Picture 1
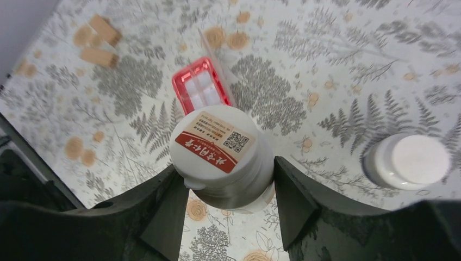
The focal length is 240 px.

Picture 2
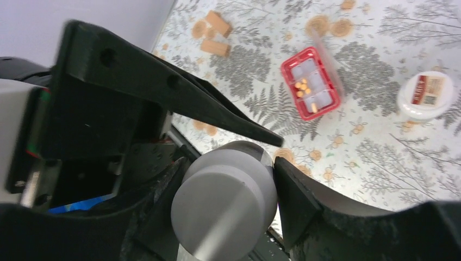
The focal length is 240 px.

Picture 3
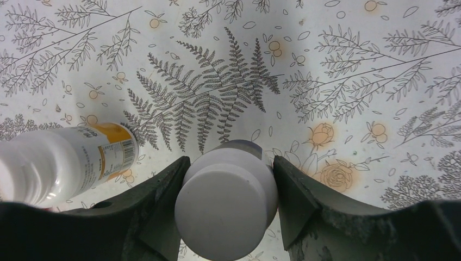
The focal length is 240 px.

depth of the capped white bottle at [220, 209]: 9 cm
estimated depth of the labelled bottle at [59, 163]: 14 cm
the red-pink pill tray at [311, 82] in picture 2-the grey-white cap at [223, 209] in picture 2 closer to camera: the grey-white cap
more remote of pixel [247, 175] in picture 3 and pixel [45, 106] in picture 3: pixel [45, 106] in picture 3
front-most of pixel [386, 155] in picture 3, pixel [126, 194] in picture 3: pixel [126, 194] in picture 3
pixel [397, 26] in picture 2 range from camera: 34 cm
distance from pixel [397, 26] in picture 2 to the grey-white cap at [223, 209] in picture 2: 39 cm
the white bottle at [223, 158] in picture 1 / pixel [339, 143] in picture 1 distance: 23 cm
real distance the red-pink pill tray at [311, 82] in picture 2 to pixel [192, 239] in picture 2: 36 cm
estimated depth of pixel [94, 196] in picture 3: 23 cm
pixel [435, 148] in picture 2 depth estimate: 31 cm
